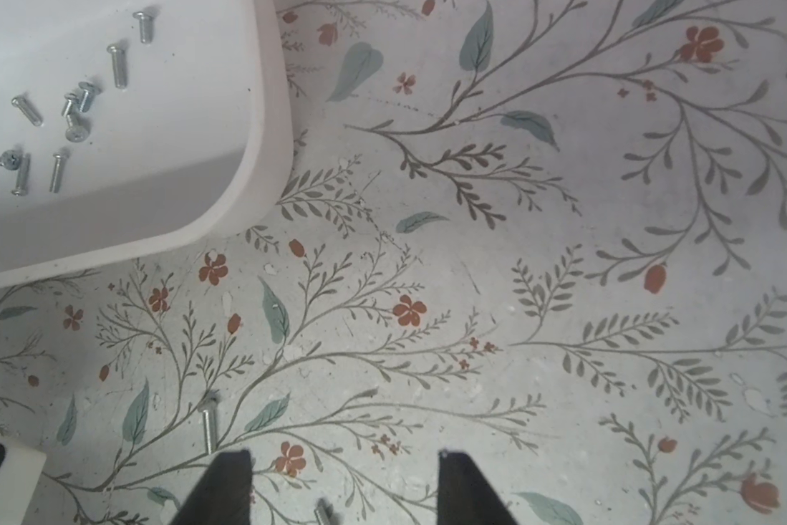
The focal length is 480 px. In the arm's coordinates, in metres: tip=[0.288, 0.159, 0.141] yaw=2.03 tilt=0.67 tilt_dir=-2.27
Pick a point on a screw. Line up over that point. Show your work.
Screw: at (114, 48)
Spot straight below the gripper: (429, 371)
Error right in the picture ≈ -0.176 m
Error up in the picture ≈ 0.161 m
Picture right, in the arm's axes = (cos(yaw), sin(yaw)) = (cos(2.03), sin(2.03)) = (-0.443, 0.896)
Picture up, in the arm's axes = (-sin(yaw), cos(yaw)) = (-0.896, -0.443)
Move = error right × picture right + error up × picture up = -0.176 × (-0.443, 0.896) + 0.161 × (-0.896, -0.443) = (-0.066, -0.229) m
New position = tip + move = (0.288, 0.159) + (-0.066, -0.229) = (0.222, -0.070) m
Length of the move = √((-0.066)² + (-0.229)²) = 0.238 m
Lined up before the move (within 0.02 m)? 0.238 ≥ 0.02, so no
